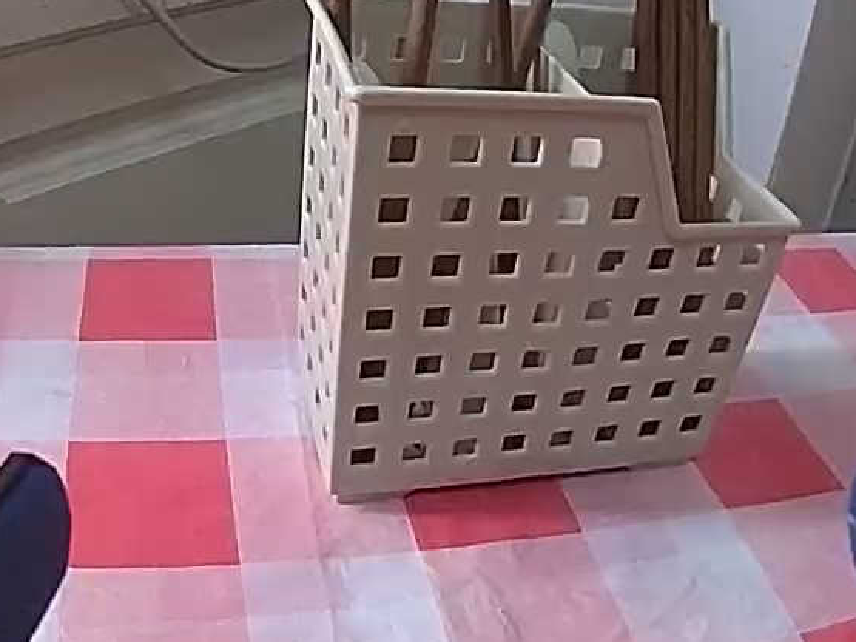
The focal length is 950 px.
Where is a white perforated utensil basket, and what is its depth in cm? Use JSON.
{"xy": [511, 304], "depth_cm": 27.8}
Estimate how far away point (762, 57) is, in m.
0.587
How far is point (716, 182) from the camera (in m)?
0.335
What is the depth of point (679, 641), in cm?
26.9
